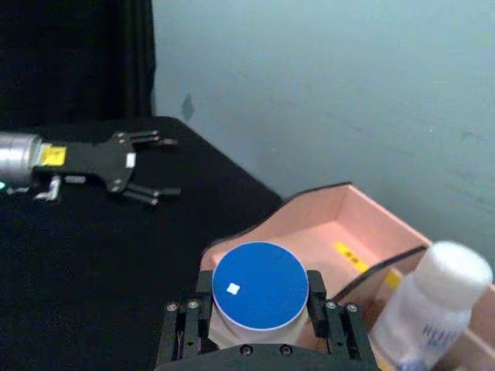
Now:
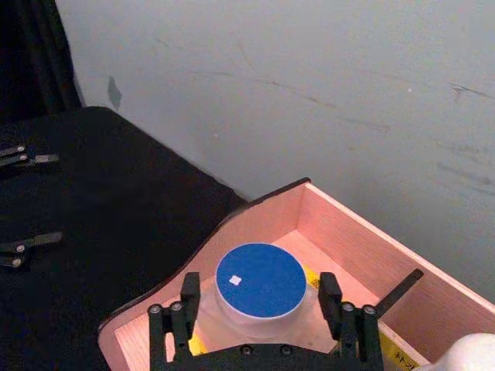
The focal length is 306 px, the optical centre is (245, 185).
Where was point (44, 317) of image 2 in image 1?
[141, 257]
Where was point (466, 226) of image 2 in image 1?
[464, 233]
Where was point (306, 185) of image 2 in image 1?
[349, 186]
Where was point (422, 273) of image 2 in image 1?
[425, 249]
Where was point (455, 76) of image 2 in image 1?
[463, 123]
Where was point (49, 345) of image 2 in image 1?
[146, 275]
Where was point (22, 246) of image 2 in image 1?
[157, 193]
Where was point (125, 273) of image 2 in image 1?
[197, 240]
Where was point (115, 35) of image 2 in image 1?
[201, 63]
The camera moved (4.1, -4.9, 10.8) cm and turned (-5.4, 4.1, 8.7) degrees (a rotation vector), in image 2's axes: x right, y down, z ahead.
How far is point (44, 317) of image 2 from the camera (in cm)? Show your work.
Same point in image 1: (141, 257)
Lens distortion: small
Corrected for the turn = (141, 257) rotated by (5.4, -4.1, -8.7) degrees = (129, 245)
Parallax in x = 129 - 44 = 85 px
Pixels from centre = 129 - 245 = -116 px
Depth = (focal length · move right - pixels from centre · move ahead) / parallax = (306 · 4.1 - (-116) · 10.8) / 85 = (1254.6 - (-1252.8)) / 85 = 2507.4 / 85 = 29.5 cm
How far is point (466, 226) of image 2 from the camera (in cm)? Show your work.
Same point in image 1: (464, 233)
Lens distortion: small
Corrected for the turn = (464, 233) rotated by (5.4, -4.1, -8.7) degrees = (434, 172)
Parallax in y = 172 - 226 = -54 px
Pixels from centre = 172 - 185 = -13 px
Depth = (focal length · move down - pixels from centre · move ahead) / parallax = (306 · (-4.9) - (-13) · 10.8) / (-54) = (-1499.4 - (-140.4)) / (-54) = -1359 / (-54) = 25.2 cm
